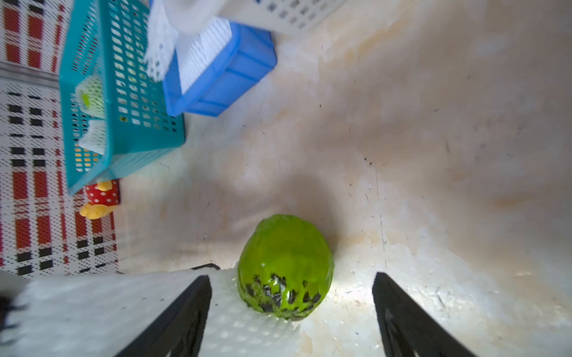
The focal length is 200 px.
Question: Is the gripper going to be short of the teal basket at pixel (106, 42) even after moving 40 centimeters in the direction it points? (yes/no)
Answer: no

Question: Going 7.6 centimeters along the direction the fingers point: short of the bumpy green custard apple at pixel (287, 259) still? (yes/no)
Answer: no

Question: sideways and vertical correction to aim the gripper at the teal basket in centimetres?
Answer: 21.5 left and 11.3 up

